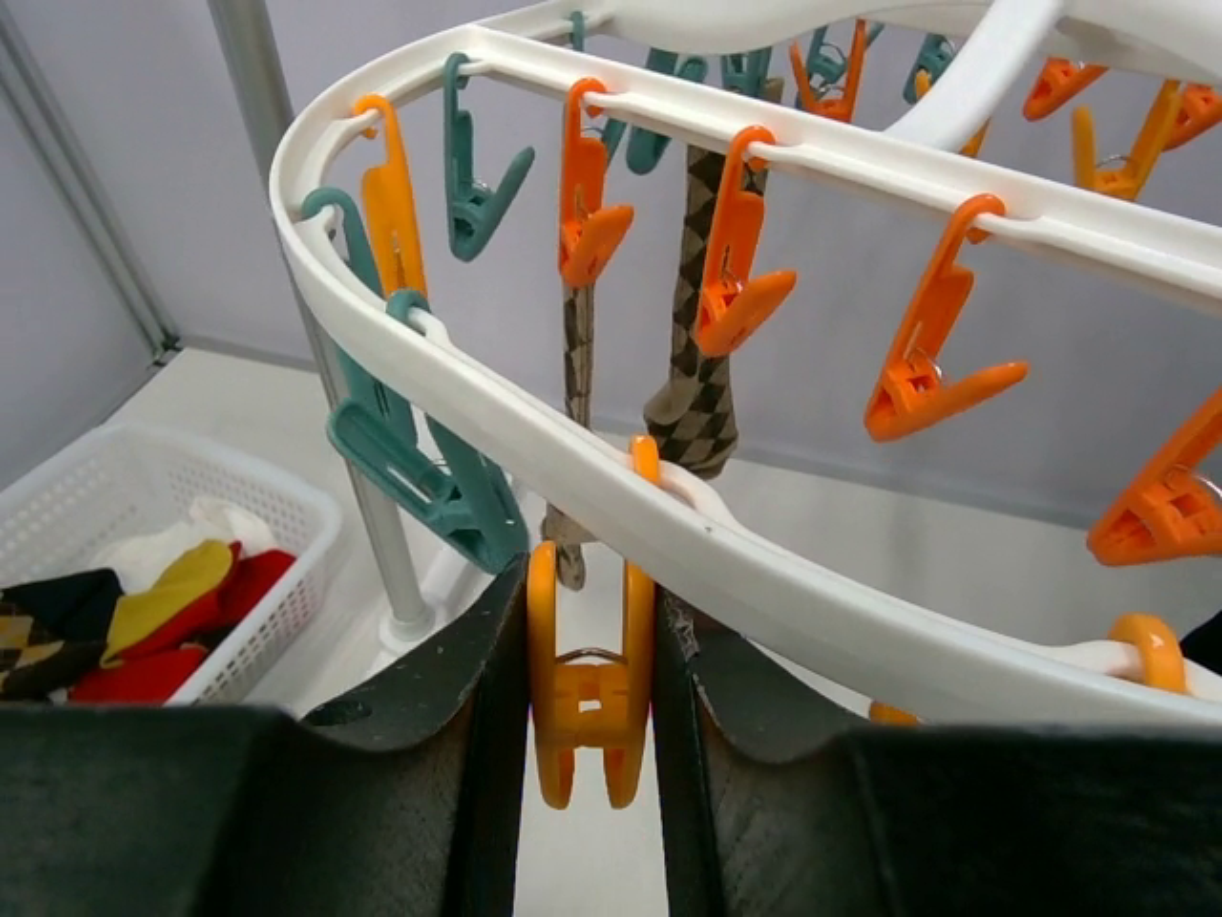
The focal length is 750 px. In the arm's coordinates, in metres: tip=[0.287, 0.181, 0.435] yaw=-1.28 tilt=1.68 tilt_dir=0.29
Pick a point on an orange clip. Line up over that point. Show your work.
Orange clip: at (590, 698)
Spot straight below the gripper: (592, 566)
Offset right in the image: about 0.001 m
Offset up in the image: about -0.029 m
Image right, in the arm's axes = (cos(yaw), sin(yaw)) = (cos(-1.28), sin(-1.28)) = (0.287, -0.958)
Image up, in the arm's axes = (-sin(yaw), cos(yaw)) = (0.958, 0.287)
Move = offset right * image right + offset up * image up = 0.001 * (0.287, -0.958) + (-0.029) * (0.958, 0.287) = (-0.027, -0.009) m
Target = tip + move = (0.287, 0.181) + (-0.027, -0.009) = (0.260, 0.172) m
Distance to move = sqrt((-0.027)^2 + (-0.009)^2) = 0.028 m
Already lined up (within 0.02 m)? 0.028 >= 0.02, so no
